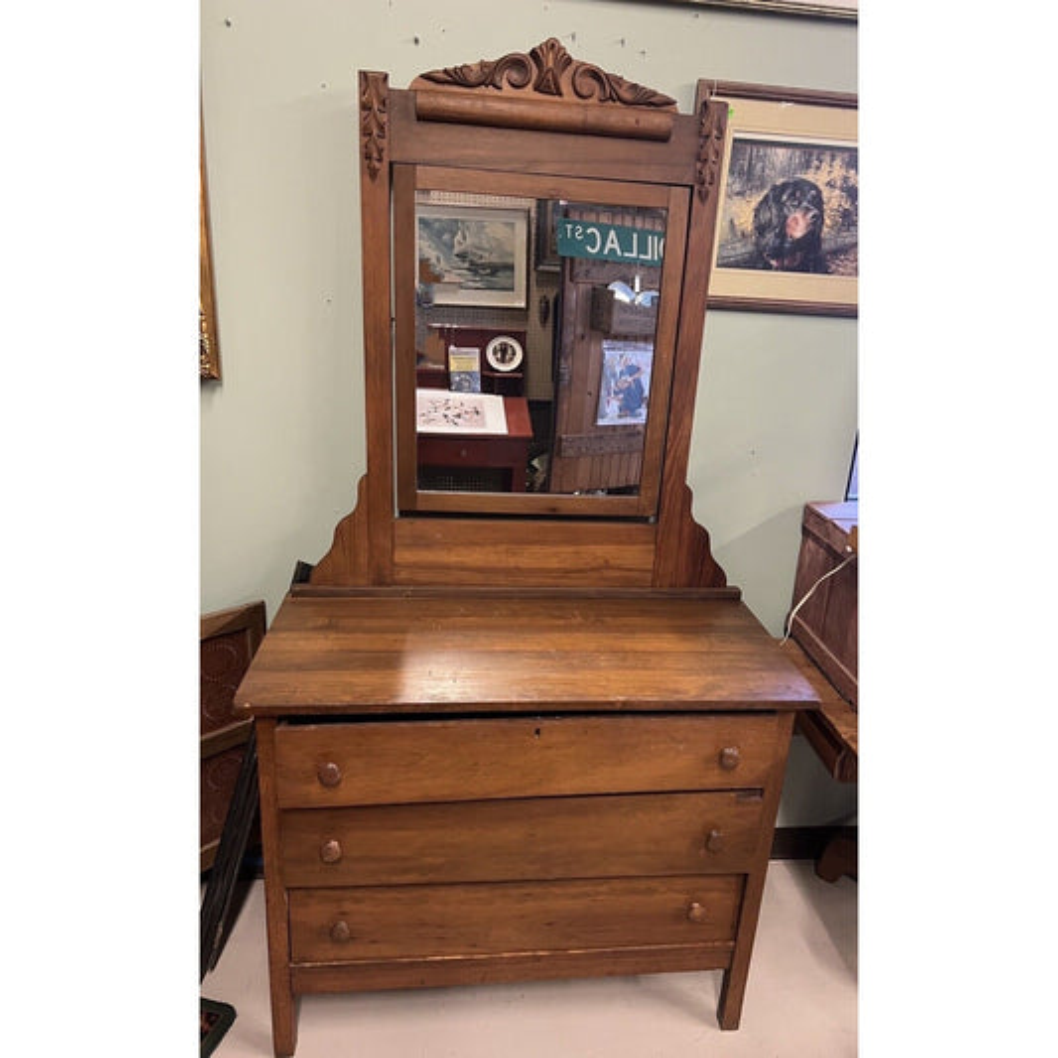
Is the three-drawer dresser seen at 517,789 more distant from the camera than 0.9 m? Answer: yes
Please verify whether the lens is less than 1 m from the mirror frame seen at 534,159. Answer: no
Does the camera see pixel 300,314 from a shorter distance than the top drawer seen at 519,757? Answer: no
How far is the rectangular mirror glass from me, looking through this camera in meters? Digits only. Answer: 1.78
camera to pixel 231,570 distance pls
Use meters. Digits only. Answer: 2.09
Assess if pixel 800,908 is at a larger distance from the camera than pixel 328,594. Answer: yes
